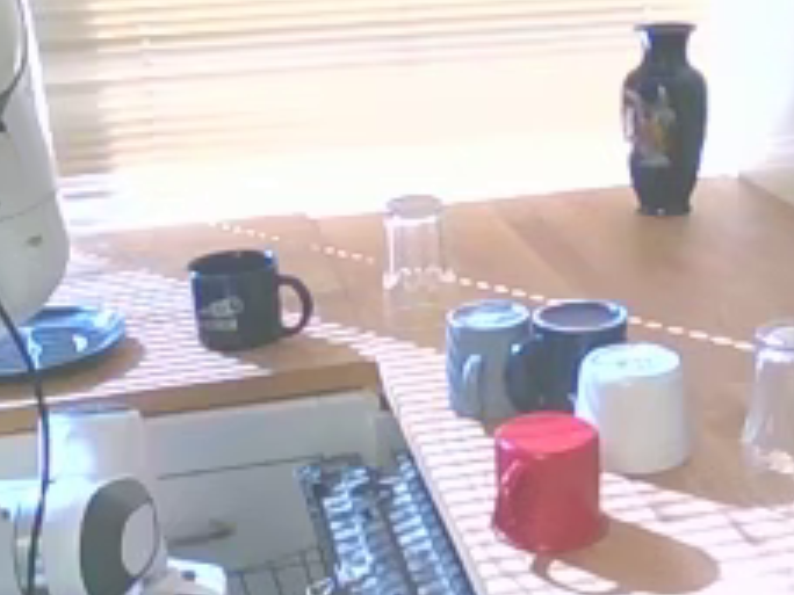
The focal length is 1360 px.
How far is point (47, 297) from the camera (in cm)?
84.4
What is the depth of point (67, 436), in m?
0.978
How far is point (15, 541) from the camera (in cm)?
91.7
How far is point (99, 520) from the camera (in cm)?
92.2
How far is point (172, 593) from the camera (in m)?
1.041
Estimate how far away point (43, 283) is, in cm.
83.1
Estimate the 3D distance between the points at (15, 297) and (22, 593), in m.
0.221
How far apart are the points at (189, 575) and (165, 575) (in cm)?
2.0
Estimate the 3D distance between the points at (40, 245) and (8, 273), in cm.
2.5
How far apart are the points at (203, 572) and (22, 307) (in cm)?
32.3
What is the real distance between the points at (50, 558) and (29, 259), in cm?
21.6
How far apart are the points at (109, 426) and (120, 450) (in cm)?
1.9
